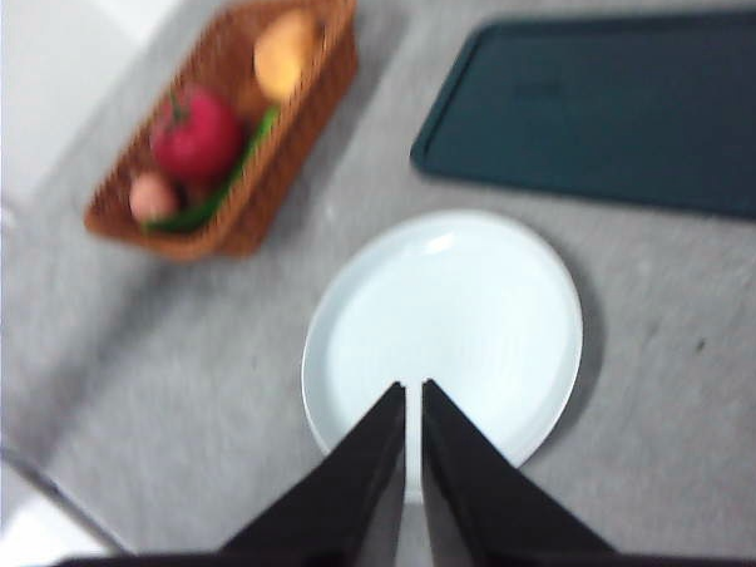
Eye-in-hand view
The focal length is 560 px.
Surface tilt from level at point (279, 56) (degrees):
28
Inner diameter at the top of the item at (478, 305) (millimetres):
175
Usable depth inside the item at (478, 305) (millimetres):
15
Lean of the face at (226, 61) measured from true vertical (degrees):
4
